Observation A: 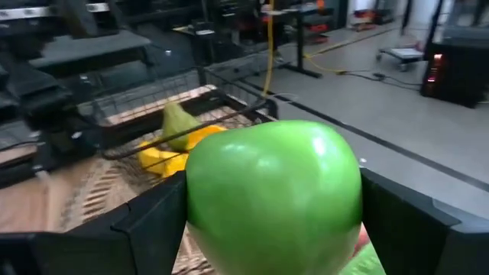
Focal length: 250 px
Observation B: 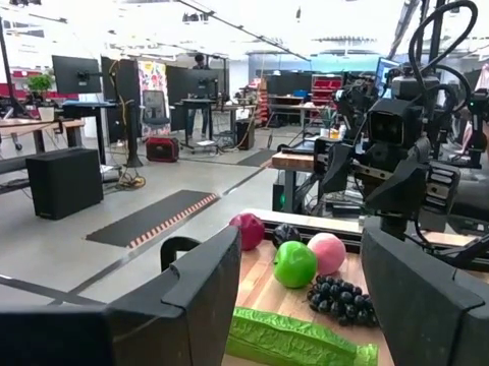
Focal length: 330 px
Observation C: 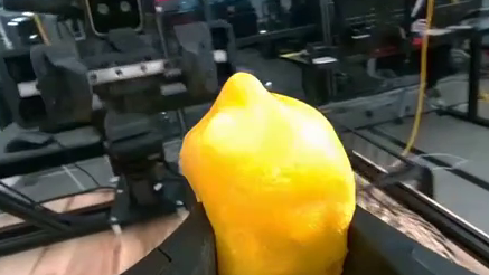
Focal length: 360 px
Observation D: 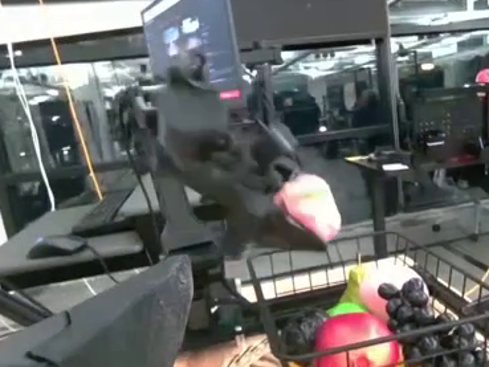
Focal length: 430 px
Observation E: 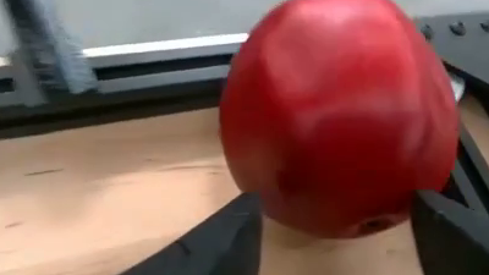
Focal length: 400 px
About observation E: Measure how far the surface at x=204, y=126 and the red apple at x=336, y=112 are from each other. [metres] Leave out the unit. 0.10
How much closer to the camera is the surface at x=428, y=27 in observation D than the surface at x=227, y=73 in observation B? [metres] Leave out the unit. 2.27
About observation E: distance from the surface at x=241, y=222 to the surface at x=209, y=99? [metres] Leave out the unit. 0.10
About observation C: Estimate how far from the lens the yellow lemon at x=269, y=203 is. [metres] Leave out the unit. 0.08
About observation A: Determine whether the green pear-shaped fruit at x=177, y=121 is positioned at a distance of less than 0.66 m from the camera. Yep
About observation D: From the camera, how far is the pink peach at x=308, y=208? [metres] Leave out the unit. 0.46
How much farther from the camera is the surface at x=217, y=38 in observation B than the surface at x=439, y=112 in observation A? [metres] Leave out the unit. 3.53
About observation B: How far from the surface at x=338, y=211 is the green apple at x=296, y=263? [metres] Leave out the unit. 2.21
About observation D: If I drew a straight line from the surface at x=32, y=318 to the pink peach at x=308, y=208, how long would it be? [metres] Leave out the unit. 0.40
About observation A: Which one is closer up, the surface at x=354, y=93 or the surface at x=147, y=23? surface at x=354, y=93
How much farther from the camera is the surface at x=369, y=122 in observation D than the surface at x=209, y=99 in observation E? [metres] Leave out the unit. 3.43
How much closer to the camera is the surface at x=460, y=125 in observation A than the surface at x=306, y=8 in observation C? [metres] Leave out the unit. 1.58
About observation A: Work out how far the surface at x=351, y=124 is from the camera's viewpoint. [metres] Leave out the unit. 2.08
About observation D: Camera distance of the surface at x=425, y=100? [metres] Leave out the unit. 2.13
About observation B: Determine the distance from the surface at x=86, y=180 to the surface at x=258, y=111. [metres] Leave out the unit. 3.30
